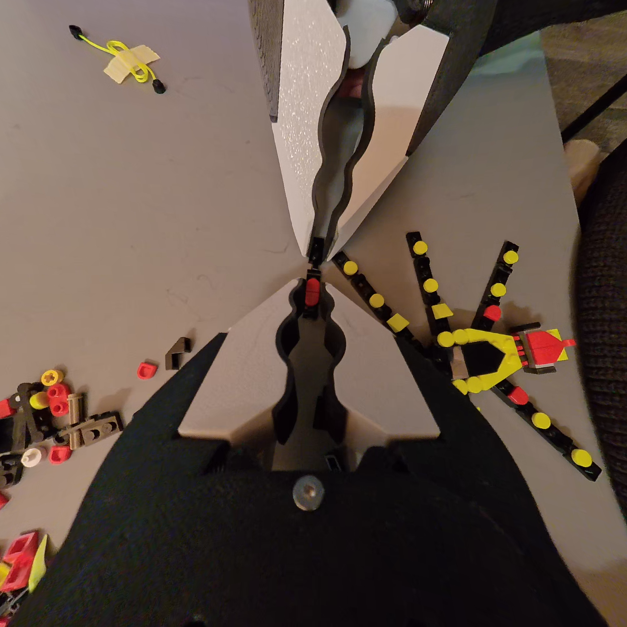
**distance from camera to the red tile near (312, 293)?**
From the lens, the red tile near (312, 293) is about 14.9 cm away.

**depth of point (602, 179)**
The scene depth at point (602, 179) is 19.0 cm.

**Let me know the depth of point (80, 60).**
The camera sees point (80, 60) at a depth of 17.4 cm.

**Tell me how far into the scene point (350, 409) sits, measured from the camera.**
Looking through the camera, point (350, 409) is about 7.0 cm away.

**Using depth, how far is point (50, 145) from the red tile near (312, 293)?**
The estimated distance from the red tile near (312, 293) to point (50, 145) is 18.4 cm.

**Tell me how far into the scene point (26, 26) sits, measured from the camera.**
Along the camera's viewing axis, point (26, 26) is 17.6 cm out.

